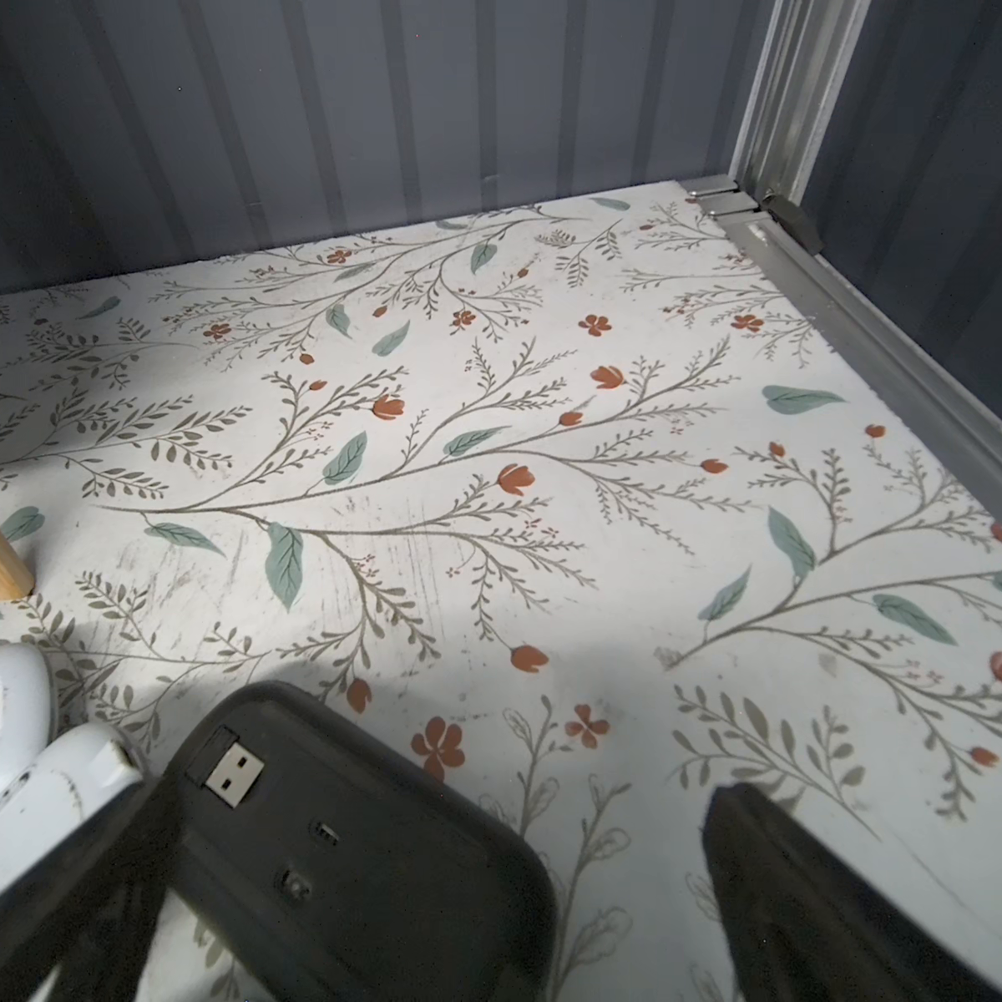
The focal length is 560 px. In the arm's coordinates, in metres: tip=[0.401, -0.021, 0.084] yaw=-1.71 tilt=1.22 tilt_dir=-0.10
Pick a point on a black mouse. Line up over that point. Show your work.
Black mouse: at (363, 868)
Where the gripper would land: (465, 878)
Offset right in the picture ≈ -0.025 m
Offset up in the picture ≈ 0.003 m
Picture right, in the arm's axes = (cos(yaw), sin(yaw)) = (cos(-1.71), sin(-1.71)) = (-0.139, -0.990)
Picture up, in the arm's axes = (-sin(yaw), cos(yaw)) = (0.990, -0.139)
Move = offset right · picture right + offset up · picture up = -0.025 · (-0.139, -0.990) + 0.003 · (0.990, -0.139) = (0.006, 0.024) m
Target = tip + move = (0.401, -0.021) + (0.006, 0.024) = (0.407, 0.003) m
Distance to move = √(0.006² + 0.024²) = 0.025 m
Already lined up (within 0.02 m)? 0.025 ≥ 0.02, so no
